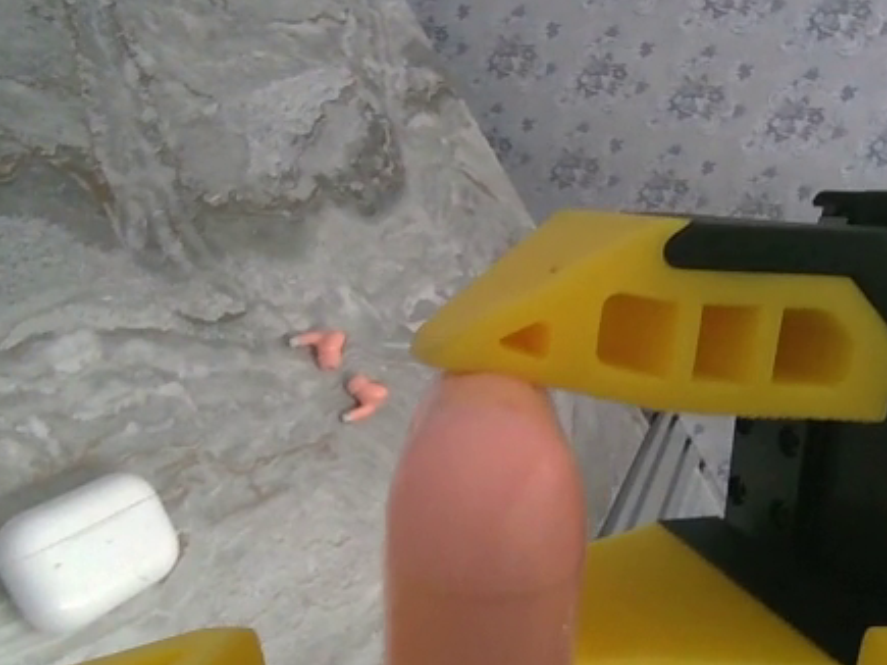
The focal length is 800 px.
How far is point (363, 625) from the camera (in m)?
0.392
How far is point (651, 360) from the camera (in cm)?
10.9
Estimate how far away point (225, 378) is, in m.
0.378
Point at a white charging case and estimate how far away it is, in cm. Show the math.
Position in the image: (86, 549)
Endpoints: (59, 499), (113, 606)
Span in the image = √((113 − 59)² + (606 − 499)²) = 120 px
Physical span ≈ 4.2 cm
Distance = focal length × physical span / span in the image = 800 × 4.2 / 120 = 28.0 cm
